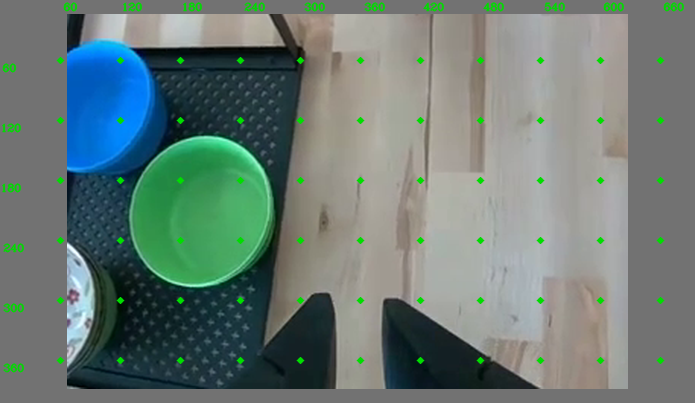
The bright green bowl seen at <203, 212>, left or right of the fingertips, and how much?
11.1 centimetres left
